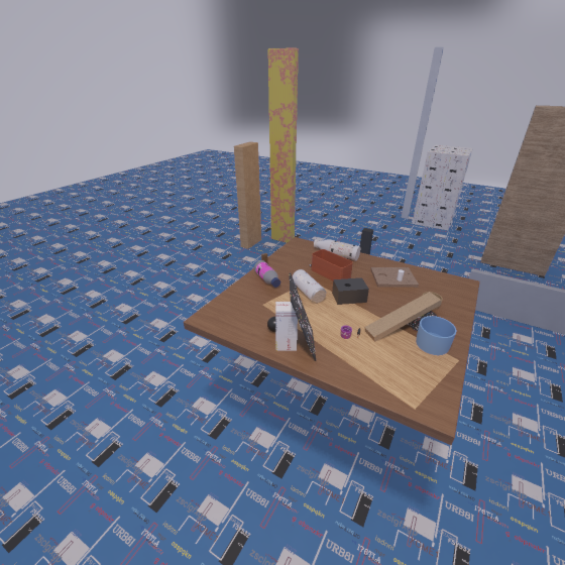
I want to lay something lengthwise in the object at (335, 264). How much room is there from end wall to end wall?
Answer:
5 in
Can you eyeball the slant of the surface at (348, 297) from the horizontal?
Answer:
90 deg
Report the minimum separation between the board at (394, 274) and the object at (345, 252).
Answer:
3 in
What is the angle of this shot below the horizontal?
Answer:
32 deg
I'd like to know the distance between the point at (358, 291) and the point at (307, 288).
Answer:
6 in
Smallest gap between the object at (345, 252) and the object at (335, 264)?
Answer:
3 in
